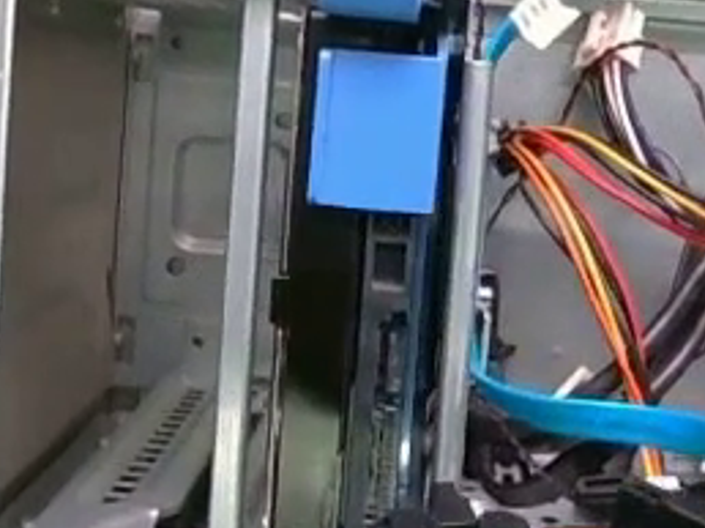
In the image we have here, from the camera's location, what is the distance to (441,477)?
19.6 centimetres

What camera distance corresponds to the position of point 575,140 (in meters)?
0.275

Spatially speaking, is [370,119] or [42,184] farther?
[42,184]

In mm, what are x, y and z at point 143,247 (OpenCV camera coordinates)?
(-65, -6, 342)

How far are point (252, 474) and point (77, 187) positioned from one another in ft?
0.404

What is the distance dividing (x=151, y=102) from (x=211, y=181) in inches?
1.21

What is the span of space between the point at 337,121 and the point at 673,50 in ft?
0.567

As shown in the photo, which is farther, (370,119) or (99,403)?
(99,403)

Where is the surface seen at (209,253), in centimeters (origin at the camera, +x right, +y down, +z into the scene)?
(-4.4, -0.4, 34.2)

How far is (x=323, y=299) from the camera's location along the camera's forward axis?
0.616 ft

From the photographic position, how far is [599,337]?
335mm

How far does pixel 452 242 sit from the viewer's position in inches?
7.50

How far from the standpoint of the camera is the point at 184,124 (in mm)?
335

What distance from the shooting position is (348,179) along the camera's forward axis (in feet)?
0.589

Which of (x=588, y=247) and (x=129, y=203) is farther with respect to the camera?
(x=129, y=203)

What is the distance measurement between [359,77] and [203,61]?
6.50 inches

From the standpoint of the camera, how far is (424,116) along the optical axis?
0.178m

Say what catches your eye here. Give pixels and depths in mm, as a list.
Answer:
- grey steel drive cage [116,291]: 344 mm
